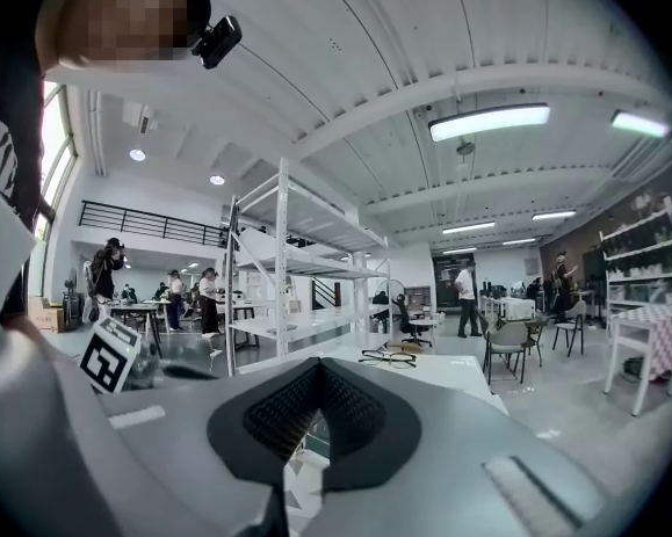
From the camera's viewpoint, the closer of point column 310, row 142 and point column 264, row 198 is point column 264, row 198.
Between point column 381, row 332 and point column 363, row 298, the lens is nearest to point column 381, row 332.
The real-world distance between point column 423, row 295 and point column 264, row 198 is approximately 16 ft.
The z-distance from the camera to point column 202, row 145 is 10 ft.
